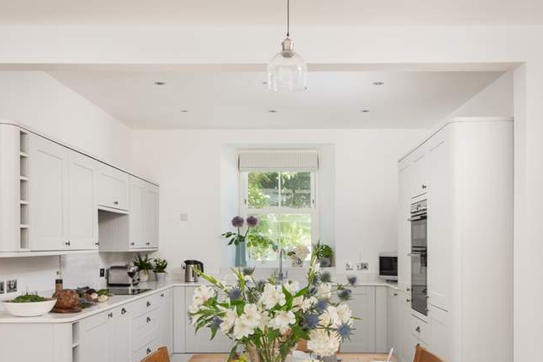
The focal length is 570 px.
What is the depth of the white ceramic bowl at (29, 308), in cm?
317.2
